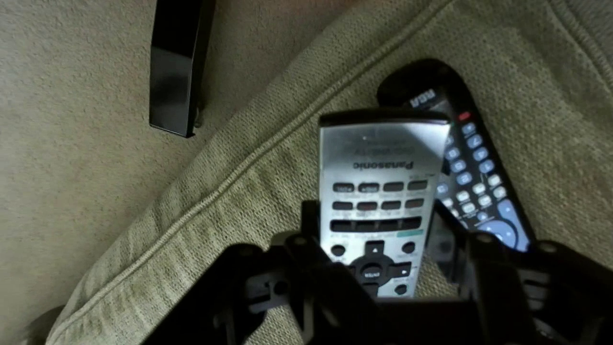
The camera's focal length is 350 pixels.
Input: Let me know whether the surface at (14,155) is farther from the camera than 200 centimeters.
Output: No
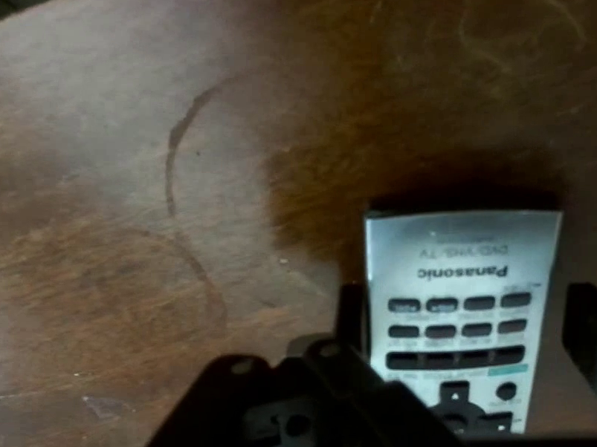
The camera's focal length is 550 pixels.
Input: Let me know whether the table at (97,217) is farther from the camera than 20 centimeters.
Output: No
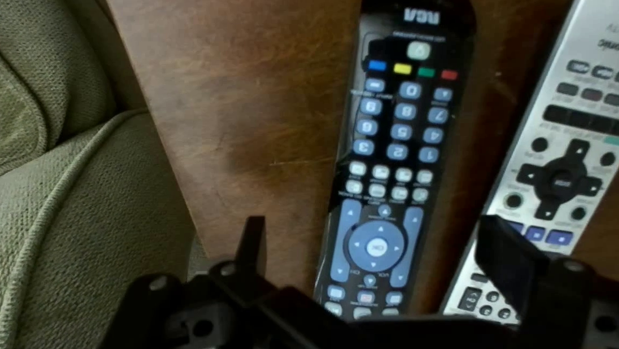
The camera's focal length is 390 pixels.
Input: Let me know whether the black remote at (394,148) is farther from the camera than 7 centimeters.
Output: Yes
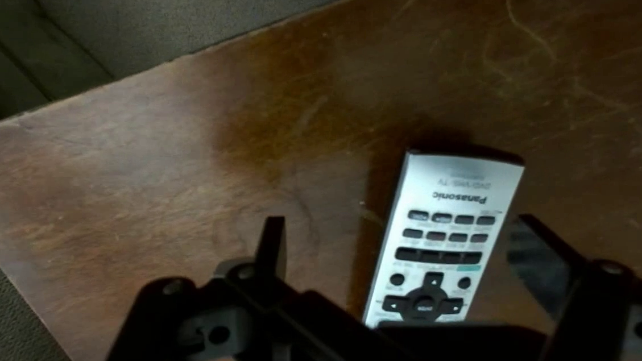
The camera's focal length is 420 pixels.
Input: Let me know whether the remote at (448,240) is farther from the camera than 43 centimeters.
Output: No
